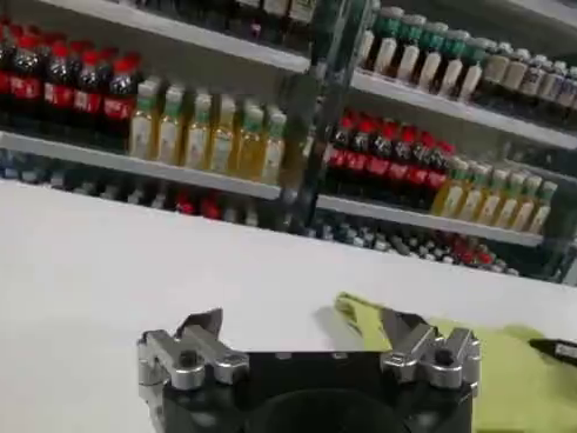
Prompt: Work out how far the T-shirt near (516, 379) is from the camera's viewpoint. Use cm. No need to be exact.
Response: That's 39 cm.

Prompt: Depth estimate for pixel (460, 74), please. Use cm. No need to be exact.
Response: It's 120 cm away.

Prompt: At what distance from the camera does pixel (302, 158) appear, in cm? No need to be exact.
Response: 104 cm.

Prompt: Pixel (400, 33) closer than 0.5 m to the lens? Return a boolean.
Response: false

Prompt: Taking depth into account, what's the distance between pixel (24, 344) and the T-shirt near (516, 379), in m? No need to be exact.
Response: approx 0.45 m

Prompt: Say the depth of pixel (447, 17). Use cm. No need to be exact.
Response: The camera is 131 cm from pixel (447, 17).

